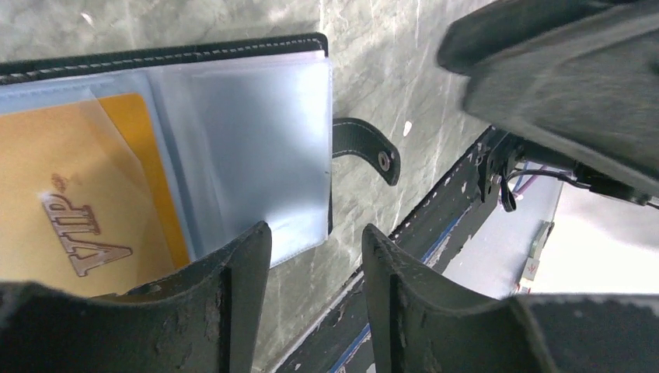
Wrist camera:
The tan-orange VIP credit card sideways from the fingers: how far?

The lateral shift required before the jaws line up with the tan-orange VIP credit card is 0.065 m left.

